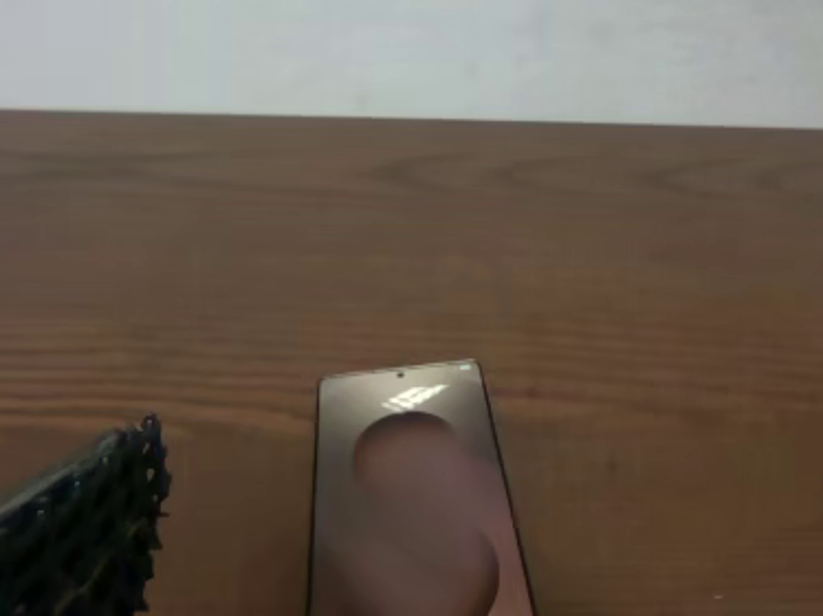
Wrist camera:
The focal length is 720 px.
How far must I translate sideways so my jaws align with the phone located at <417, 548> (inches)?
1.4 in left
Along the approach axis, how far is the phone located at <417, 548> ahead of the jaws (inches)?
Approx. 4.3 in
